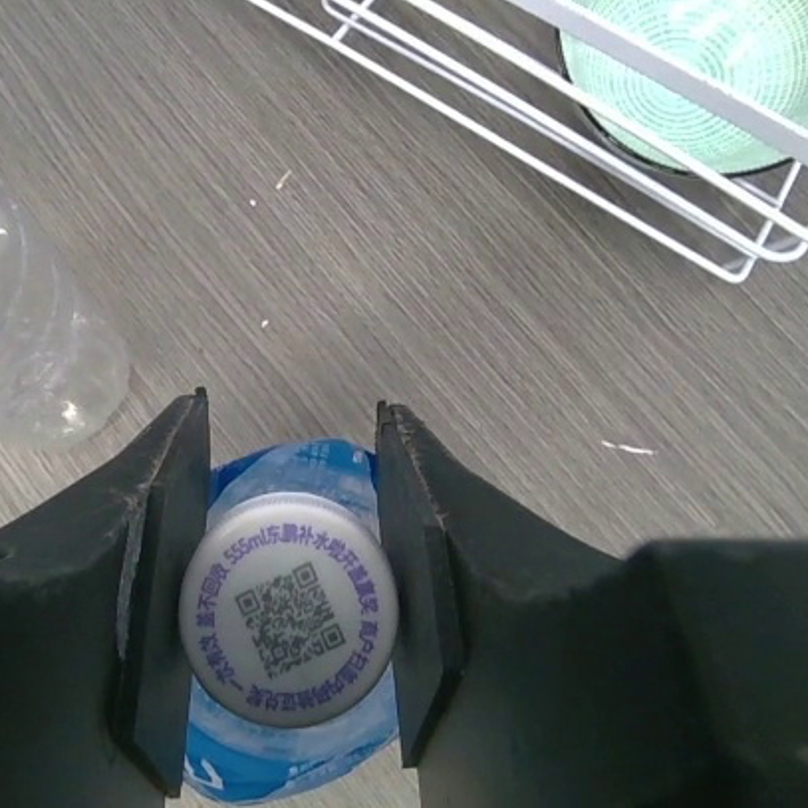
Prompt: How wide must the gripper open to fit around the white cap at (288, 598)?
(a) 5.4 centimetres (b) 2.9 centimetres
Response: b

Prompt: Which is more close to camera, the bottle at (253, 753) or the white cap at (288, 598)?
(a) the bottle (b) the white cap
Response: b

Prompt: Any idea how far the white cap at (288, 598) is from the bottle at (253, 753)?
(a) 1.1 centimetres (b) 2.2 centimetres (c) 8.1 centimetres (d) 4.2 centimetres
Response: d

